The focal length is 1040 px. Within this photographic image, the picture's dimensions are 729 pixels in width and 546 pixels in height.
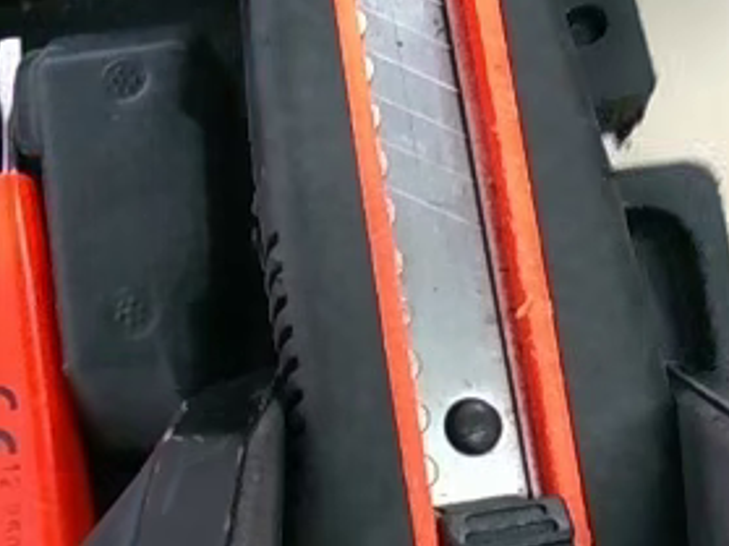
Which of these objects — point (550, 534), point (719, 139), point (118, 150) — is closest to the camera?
point (550, 534)

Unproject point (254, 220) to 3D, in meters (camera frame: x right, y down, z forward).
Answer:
(-0.012, -0.006, 0.117)

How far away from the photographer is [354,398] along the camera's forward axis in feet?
0.311

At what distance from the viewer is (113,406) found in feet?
0.359

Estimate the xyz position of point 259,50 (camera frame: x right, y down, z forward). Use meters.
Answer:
(-0.011, -0.023, 0.111)

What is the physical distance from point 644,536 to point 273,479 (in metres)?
0.034

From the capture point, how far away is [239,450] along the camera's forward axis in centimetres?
8.5

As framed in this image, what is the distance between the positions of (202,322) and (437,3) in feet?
0.143

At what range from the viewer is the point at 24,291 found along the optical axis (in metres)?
0.115

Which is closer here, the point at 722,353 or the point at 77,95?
the point at 722,353

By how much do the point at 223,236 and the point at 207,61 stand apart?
0.023m

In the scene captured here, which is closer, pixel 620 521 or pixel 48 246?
pixel 620 521

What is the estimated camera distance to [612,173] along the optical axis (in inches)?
4.20

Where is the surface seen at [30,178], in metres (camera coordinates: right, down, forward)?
(-0.039, -0.011, 0.123)

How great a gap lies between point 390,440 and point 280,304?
0.063ft

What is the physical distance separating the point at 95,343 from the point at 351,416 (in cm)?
3.2

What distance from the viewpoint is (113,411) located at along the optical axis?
0.110m

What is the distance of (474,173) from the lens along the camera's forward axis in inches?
4.31

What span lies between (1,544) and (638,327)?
67 millimetres

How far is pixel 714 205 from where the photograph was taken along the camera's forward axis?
102 mm

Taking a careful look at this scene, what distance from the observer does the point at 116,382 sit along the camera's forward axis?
0.109 metres

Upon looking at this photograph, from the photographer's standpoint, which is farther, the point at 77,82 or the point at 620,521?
the point at 77,82

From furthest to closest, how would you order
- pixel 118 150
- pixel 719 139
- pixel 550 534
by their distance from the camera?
pixel 719 139 → pixel 118 150 → pixel 550 534
